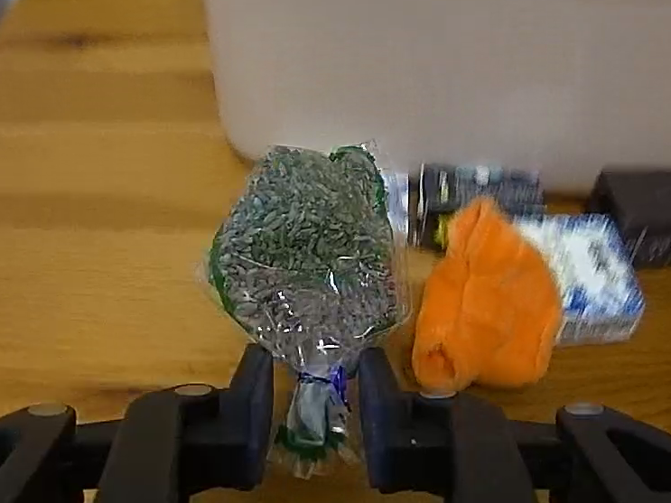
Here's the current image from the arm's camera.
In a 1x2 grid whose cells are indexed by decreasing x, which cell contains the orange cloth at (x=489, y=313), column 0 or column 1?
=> Column 0.
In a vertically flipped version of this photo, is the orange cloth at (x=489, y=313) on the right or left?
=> Right.
